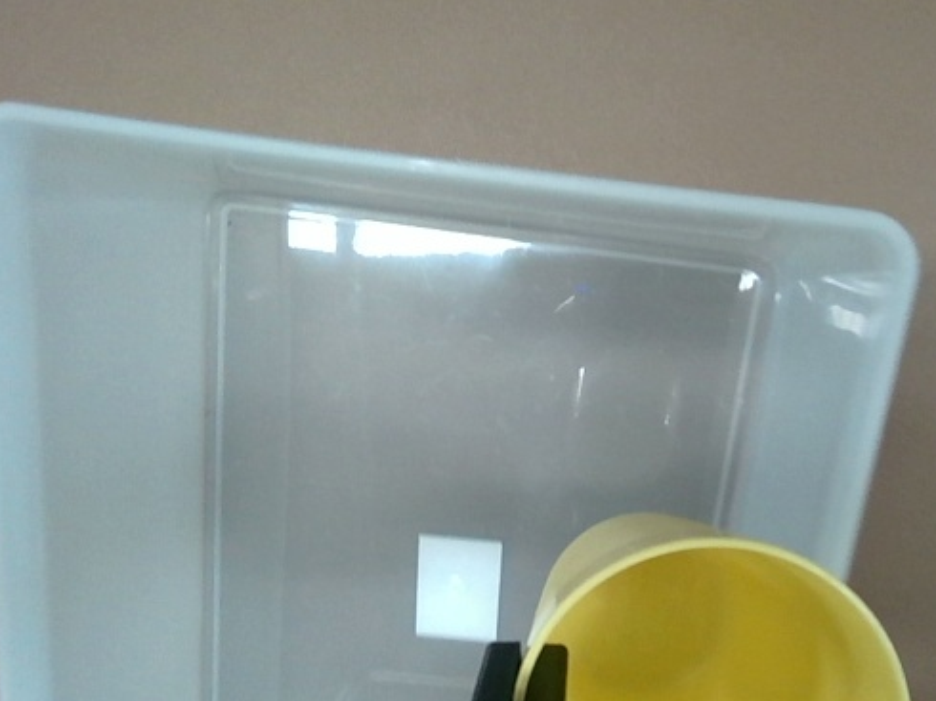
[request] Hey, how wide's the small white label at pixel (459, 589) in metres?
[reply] 0.035
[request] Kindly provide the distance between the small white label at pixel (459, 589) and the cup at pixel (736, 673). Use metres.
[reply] 0.143
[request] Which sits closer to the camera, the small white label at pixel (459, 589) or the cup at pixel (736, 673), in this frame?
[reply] cup
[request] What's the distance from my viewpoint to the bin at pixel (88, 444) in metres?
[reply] 0.239
